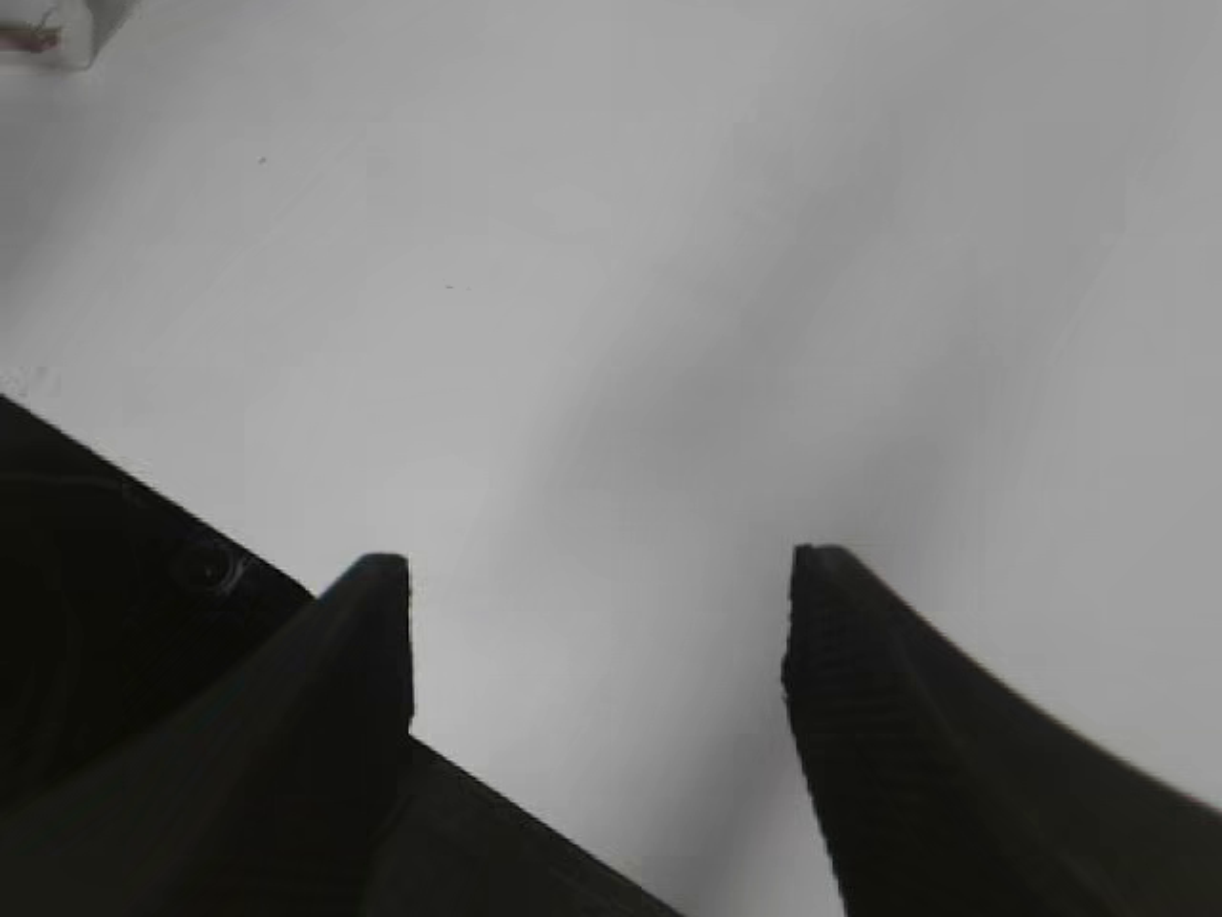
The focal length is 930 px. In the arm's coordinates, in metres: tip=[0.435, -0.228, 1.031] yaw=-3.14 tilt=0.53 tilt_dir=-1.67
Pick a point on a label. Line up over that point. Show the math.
Label: pixel (39, 29)
Where the gripper would land: (557, 551)
Error right in the picture ≈ -0.210 m
Error up in the picture ≈ 0.212 m
Picture right, in the arm's axes = (cos(yaw), sin(yaw)) = (cos(-3.14), sin(-3.14)) = (-1.000, -0.002)
Picture up, in the arm's axes = (-sin(yaw), cos(yaw)) = (0.002, -1.000)
Move = error right · picture right + error up · picture up = -0.210 · (-1.000, -0.002) + 0.212 · (0.002, -1.000) = (0.210, -0.212) m
Goal = tip + move = (0.435, -0.228) + (0.210, -0.212) = (0.645, -0.440) m
Distance to move = √(0.210² + (-0.212)²) = 0.298 m
Already lined up (within 0.02 m)? 0.298 ≥ 0.02, so no
